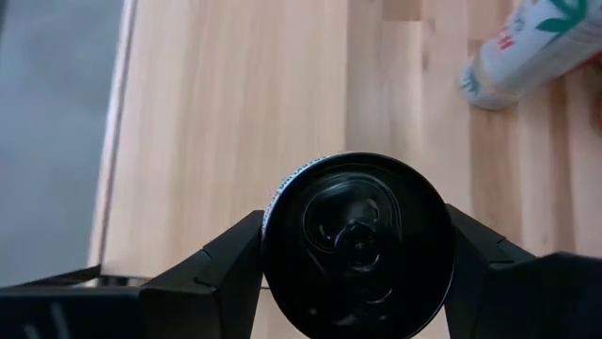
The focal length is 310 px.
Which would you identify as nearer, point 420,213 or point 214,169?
point 420,213

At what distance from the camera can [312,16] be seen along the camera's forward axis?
10.36 inches

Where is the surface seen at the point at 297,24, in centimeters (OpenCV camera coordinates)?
(-0.4, -12.8, 26.3)

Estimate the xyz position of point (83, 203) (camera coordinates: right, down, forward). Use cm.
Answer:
(-85.8, 12.4, 117.9)

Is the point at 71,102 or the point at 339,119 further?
the point at 71,102

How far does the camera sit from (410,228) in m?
0.09

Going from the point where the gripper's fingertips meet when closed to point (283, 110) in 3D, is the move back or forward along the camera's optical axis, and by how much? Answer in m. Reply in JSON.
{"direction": "forward", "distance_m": 0.146}

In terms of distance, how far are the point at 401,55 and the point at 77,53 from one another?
1.48 metres

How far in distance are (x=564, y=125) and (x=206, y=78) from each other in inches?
12.88

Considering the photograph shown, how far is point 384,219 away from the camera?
8.6cm

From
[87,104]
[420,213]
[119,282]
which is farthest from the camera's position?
[87,104]

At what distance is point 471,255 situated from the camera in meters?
0.07

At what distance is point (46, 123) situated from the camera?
1.24 metres

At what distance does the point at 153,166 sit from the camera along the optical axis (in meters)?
0.26

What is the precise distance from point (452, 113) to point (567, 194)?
12.2 centimetres

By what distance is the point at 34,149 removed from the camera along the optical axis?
1.23 metres

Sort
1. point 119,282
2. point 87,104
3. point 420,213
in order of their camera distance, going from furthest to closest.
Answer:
point 87,104, point 119,282, point 420,213

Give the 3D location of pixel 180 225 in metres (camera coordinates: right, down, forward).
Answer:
(-0.101, 0.044, 0.250)

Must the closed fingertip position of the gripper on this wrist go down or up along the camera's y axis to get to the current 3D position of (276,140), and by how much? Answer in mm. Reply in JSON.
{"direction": "up", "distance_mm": 45}

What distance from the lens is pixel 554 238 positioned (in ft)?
0.87

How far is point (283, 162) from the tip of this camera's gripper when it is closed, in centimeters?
14.6

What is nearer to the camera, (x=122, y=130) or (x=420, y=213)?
(x=420, y=213)

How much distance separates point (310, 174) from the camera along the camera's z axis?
0.291ft

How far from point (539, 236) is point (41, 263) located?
5.043 feet

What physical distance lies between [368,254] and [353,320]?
19 millimetres

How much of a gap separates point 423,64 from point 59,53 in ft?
5.14

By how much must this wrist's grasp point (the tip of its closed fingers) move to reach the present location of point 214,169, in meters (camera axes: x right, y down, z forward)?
(-0.083, -0.021, 0.143)
